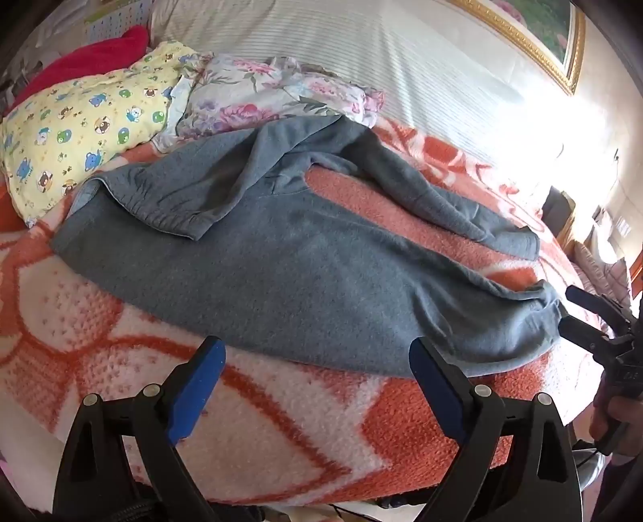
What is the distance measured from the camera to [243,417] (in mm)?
170

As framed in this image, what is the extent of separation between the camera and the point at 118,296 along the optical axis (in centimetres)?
19.1

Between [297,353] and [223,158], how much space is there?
0.287 meters

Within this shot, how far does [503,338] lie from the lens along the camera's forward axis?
0.237m

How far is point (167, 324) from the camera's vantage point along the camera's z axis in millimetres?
194

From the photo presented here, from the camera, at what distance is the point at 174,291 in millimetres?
211

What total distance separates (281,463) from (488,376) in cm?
24.3

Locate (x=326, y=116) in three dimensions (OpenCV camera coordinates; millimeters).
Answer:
(19, -268, 375)

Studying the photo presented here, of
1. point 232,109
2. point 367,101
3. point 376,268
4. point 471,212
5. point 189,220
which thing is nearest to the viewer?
point 189,220

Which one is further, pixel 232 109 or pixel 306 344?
pixel 232 109

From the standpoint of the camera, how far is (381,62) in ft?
1.391

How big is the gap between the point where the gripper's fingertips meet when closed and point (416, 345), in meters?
0.054

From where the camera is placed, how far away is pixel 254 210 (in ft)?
0.988

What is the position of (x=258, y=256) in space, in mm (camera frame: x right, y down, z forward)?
(-61, -14, 260)

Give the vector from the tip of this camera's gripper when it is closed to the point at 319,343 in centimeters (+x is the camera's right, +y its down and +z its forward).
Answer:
(0.3, 3.3, 8.8)

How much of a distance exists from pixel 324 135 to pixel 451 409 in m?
0.430

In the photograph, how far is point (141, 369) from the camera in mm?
164

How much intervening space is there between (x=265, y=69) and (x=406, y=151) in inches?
16.44

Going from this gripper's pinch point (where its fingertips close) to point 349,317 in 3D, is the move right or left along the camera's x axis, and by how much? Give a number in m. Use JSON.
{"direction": "right", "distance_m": 0.033}

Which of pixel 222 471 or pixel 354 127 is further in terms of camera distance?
pixel 354 127

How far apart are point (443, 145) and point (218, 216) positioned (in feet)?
2.080

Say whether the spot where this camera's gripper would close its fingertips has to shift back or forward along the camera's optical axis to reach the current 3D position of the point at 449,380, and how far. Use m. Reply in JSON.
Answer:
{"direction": "back", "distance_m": 0.057}

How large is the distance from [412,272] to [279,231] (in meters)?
0.174

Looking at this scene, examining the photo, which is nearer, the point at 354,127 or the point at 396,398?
the point at 396,398

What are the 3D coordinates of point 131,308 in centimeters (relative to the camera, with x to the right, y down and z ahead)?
(-18.0, 3.8, 19.1)

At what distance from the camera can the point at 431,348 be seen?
9.6cm

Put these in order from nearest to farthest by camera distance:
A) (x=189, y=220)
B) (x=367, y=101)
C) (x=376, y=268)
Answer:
(x=189, y=220)
(x=376, y=268)
(x=367, y=101)
